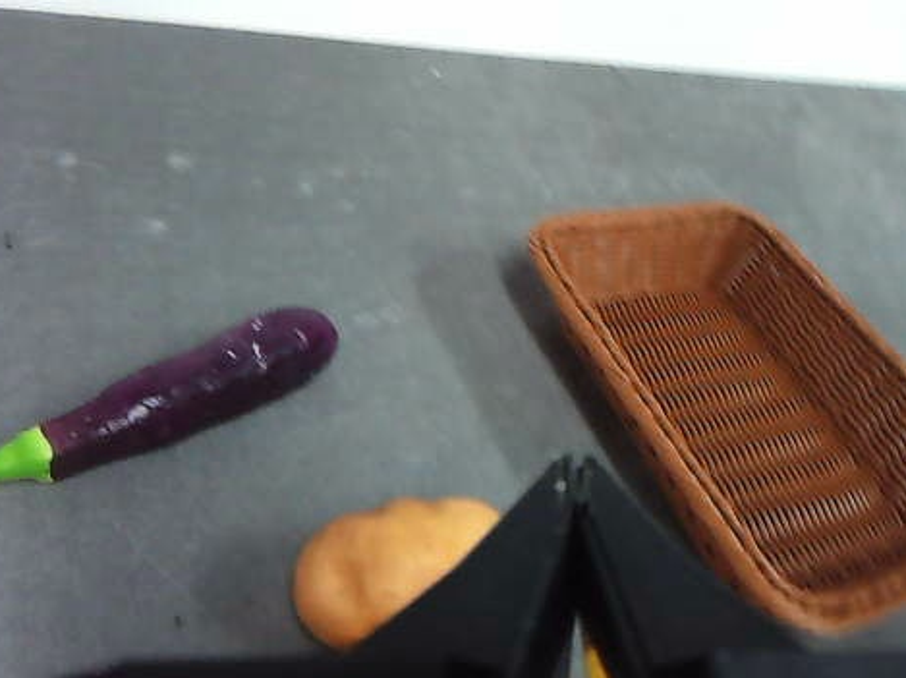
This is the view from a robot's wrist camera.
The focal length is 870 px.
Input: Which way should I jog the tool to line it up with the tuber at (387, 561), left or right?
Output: left
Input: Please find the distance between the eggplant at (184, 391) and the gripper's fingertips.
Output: 33.5 cm
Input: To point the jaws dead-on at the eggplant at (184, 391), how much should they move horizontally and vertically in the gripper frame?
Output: left 18.3 cm and down 10.9 cm
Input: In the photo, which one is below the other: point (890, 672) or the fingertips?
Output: point (890, 672)
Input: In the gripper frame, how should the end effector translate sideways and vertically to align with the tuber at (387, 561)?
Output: left 7.5 cm and down 14.4 cm
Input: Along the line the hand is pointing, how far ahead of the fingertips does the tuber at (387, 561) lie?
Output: 17.7 cm
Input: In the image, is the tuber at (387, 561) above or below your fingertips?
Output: below
